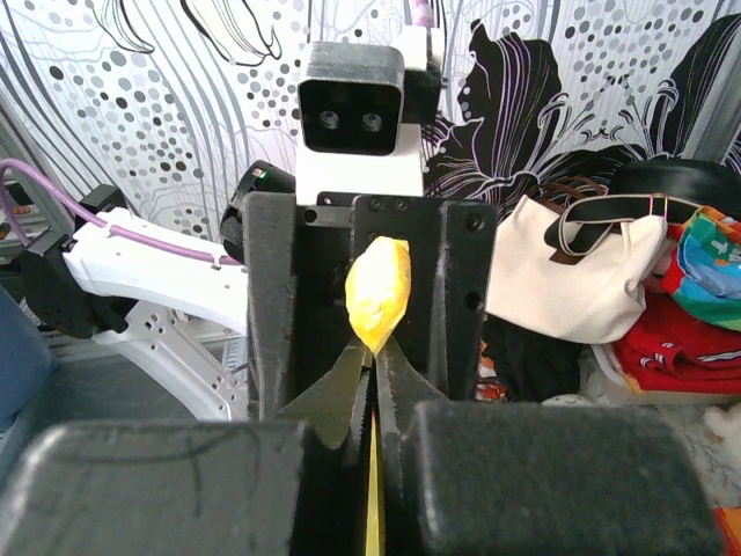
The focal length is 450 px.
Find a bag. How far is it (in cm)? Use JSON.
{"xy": [587, 301], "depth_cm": 63.1}
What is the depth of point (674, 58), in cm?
65.2
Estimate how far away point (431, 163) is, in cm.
73.1
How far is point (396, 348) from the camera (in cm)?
12.4
